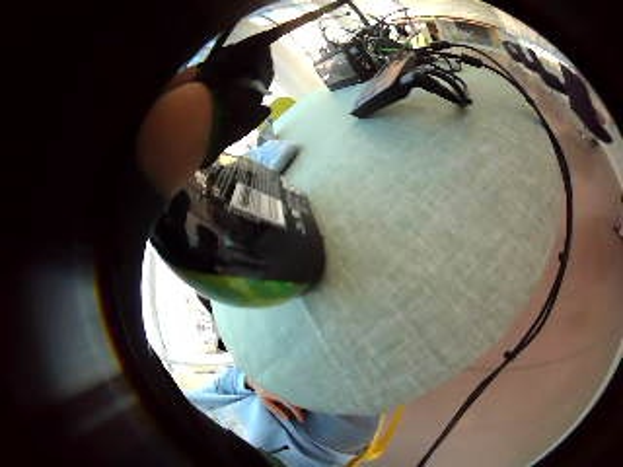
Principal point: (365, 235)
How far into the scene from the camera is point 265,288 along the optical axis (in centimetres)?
7.8

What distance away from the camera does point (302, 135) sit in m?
0.233

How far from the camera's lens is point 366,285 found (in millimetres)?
98

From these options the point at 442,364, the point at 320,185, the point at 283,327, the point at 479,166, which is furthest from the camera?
the point at 320,185

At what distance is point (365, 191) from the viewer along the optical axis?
0.121 meters

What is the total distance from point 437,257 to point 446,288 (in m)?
0.019

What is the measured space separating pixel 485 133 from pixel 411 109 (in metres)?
0.082

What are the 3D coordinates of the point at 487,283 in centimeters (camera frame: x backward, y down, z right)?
(-6.9, 2.6, 6.8)

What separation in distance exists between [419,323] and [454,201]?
0.251 feet

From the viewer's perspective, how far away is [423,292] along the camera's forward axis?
0.083 meters

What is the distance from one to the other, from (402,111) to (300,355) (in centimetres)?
25.3

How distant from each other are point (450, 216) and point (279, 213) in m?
0.110

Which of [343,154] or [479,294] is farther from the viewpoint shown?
[343,154]

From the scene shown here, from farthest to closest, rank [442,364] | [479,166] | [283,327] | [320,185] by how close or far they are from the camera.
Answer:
[320,185], [283,327], [479,166], [442,364]

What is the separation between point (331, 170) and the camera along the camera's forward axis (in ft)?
0.491

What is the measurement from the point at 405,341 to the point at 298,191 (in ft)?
0.496

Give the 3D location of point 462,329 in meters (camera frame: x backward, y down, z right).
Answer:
(-0.067, 0.052, 0.054)

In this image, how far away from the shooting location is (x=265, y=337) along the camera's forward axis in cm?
12.0

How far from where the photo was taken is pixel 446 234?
86 mm

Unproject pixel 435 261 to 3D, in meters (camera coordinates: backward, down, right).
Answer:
(-0.085, 0.015, 0.040)

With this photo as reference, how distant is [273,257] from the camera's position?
0.269ft

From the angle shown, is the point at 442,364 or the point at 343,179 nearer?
the point at 442,364
